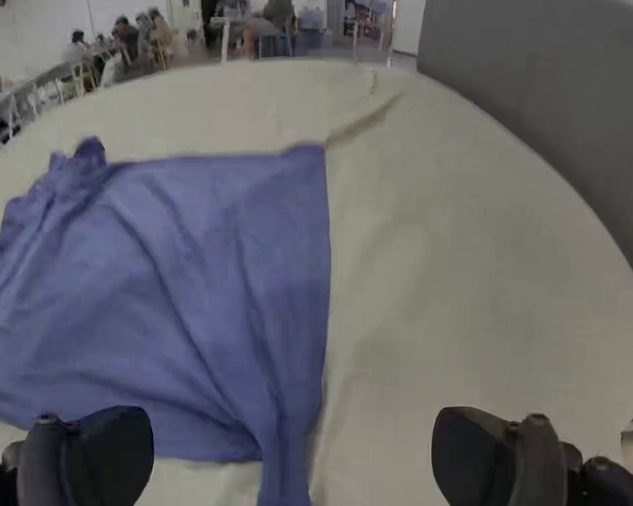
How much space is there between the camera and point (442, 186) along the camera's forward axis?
1.216ft

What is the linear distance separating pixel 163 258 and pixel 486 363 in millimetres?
311

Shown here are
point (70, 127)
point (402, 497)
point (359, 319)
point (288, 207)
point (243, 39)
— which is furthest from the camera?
point (243, 39)

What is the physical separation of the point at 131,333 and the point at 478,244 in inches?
14.48

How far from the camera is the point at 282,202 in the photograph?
0.310 metres

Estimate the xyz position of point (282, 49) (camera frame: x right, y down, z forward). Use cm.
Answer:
(-47.8, -334.6, 377.4)

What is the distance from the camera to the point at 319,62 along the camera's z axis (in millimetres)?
1002

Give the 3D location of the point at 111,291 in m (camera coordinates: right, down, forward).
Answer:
(-0.193, 0.033, 0.213)

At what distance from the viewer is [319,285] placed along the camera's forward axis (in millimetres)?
239

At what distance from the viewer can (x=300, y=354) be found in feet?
0.643

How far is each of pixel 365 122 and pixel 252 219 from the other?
0.351 meters

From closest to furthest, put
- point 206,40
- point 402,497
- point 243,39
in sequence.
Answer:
point 402,497 → point 243,39 → point 206,40

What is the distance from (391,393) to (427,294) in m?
0.101

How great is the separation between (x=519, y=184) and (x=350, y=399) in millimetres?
481

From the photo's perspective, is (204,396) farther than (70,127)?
No

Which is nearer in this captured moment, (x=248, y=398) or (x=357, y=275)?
(x=248, y=398)

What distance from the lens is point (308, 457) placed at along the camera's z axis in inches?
5.82

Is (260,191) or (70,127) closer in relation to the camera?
(260,191)

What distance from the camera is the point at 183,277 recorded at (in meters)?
0.231

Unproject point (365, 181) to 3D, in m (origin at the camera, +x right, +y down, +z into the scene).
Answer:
(0.065, -0.095, 0.358)

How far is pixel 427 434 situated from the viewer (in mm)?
160

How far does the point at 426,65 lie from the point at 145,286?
1350 mm

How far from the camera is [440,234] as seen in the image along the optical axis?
29.9 centimetres
